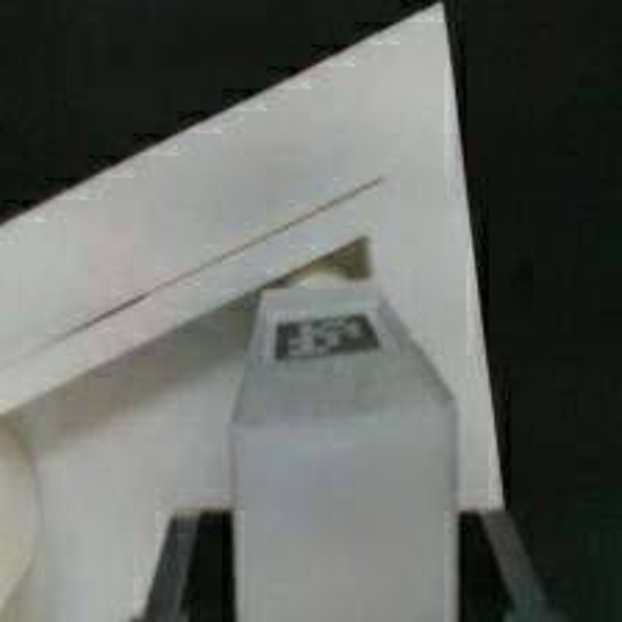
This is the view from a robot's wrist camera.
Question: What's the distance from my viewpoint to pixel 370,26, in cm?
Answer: 13.8 cm

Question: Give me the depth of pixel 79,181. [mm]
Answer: 143 mm

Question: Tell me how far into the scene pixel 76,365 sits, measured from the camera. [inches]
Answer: 4.8 in

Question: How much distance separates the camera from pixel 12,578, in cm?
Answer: 13.9 cm

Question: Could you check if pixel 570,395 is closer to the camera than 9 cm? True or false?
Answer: False

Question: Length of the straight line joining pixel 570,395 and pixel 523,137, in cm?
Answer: 5.3 cm

